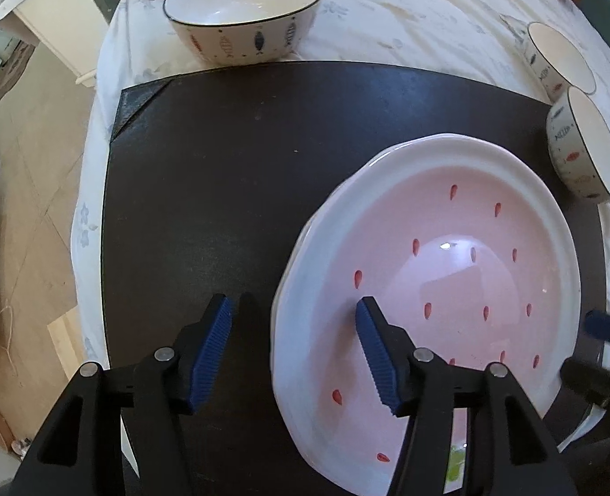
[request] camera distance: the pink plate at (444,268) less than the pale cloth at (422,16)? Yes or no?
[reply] Yes
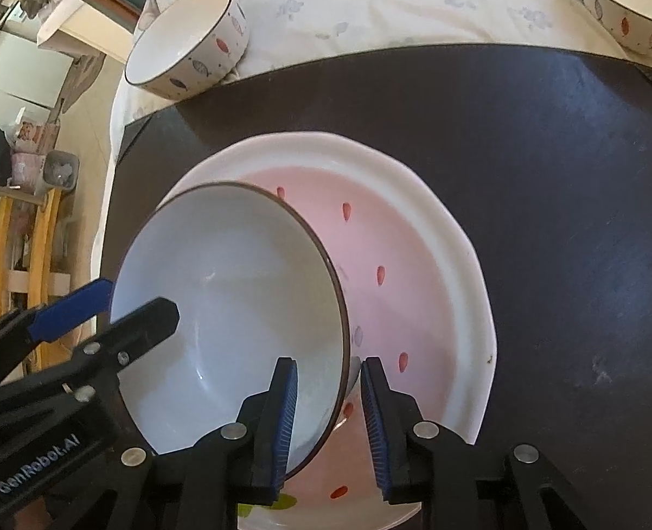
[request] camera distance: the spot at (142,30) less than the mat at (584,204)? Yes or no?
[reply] No
